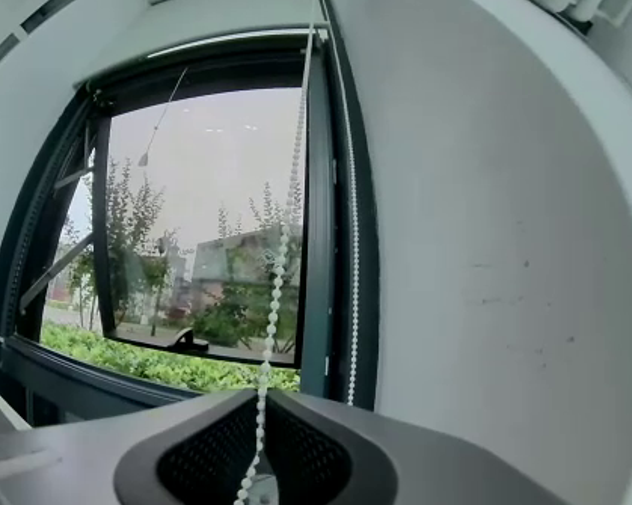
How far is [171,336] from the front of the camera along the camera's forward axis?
545 mm

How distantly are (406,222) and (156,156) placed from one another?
648 millimetres

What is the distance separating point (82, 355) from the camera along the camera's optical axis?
50.2cm

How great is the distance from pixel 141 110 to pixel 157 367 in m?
0.841

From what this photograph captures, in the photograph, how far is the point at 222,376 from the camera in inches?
24.51

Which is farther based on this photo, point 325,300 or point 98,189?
point 98,189

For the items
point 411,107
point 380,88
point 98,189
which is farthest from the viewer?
point 98,189

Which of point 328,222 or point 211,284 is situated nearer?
point 328,222

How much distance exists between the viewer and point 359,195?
0.300 meters

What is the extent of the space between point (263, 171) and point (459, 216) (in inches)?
19.78

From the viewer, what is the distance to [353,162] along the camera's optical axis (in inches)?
12.55

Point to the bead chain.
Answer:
(275,297)

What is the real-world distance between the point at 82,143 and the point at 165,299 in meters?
0.537

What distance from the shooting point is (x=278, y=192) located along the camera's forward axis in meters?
0.561

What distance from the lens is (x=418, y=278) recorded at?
189mm

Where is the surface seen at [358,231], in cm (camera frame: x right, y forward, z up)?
(5.1, 28.2, 2.6)

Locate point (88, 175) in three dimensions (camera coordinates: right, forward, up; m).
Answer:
(-0.658, 0.467, 0.262)

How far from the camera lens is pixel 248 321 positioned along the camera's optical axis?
56.9 centimetres
